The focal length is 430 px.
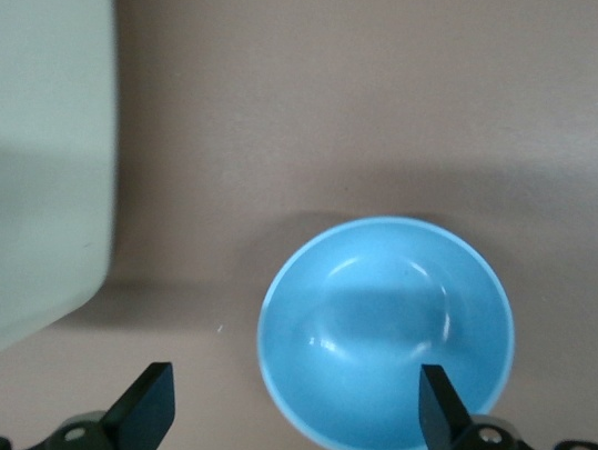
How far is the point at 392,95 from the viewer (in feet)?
0.835

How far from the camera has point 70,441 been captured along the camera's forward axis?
0.346 feet

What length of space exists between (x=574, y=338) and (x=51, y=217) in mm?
306

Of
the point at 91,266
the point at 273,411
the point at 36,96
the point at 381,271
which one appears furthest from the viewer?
the point at 273,411

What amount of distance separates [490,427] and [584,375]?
21.9 centimetres

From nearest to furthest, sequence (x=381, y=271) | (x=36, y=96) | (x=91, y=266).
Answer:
1. (x=36, y=96)
2. (x=91, y=266)
3. (x=381, y=271)

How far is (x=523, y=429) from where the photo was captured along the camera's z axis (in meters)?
0.277

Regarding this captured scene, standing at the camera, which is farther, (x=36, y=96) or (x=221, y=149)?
(x=221, y=149)

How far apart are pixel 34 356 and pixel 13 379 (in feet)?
0.076

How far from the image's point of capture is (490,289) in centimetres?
22.8

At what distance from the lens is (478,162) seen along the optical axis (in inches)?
10.07

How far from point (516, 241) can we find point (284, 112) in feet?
0.538

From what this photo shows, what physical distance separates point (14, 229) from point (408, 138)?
20.4 cm

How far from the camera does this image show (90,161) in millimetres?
223

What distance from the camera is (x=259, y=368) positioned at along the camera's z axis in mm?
285

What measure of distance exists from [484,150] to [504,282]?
0.276 feet

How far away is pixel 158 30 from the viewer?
260mm

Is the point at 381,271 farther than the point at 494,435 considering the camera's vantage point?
Yes

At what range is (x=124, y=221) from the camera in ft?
0.911

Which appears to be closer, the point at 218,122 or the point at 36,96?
the point at 36,96

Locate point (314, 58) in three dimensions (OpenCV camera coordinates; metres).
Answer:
(0.009, -0.099, 0.255)

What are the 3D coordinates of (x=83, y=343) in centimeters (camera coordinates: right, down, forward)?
(-14.3, 7.9, 29.2)

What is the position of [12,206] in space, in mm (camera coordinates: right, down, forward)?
(-112, -7, 174)
